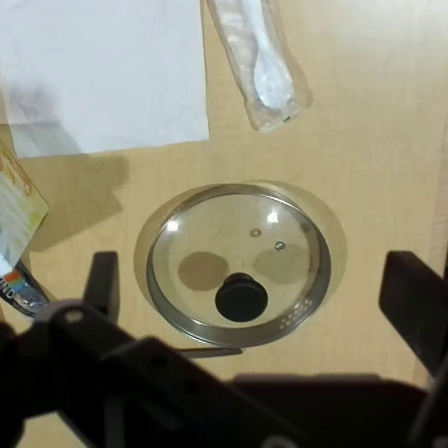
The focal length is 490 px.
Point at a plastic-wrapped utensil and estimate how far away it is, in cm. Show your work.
Position in the image: (261, 56)
Edge pixels: (229, 59), (282, 41)
Size in the image = sqrt((282 - 229)^2 + (59 - 41)^2) = 56 px
Actual size ≈ 5.2 cm
Distance = focal length * actual size / size in the image = 490 * 5.2 / 56 = 45.5 cm
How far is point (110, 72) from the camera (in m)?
0.485
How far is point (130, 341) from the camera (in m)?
0.104
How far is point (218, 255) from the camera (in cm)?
57.5
